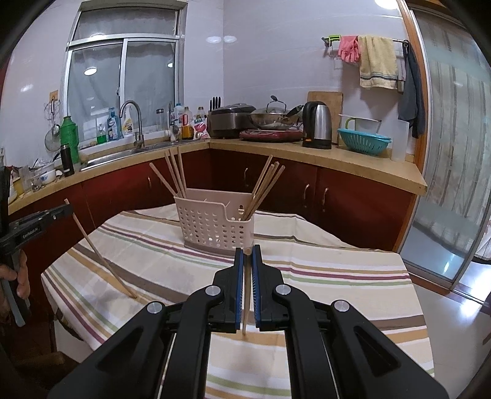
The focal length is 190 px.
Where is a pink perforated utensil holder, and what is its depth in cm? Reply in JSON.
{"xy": [212, 227], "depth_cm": 41.8}
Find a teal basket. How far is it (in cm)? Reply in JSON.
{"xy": [360, 141], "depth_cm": 73.8}
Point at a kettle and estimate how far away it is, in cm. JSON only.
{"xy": [318, 125], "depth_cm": 75.4}
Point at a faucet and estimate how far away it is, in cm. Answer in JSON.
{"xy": [138, 137], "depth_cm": 115.3}
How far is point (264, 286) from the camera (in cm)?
7.7
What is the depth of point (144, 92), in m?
1.274
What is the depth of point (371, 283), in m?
0.333
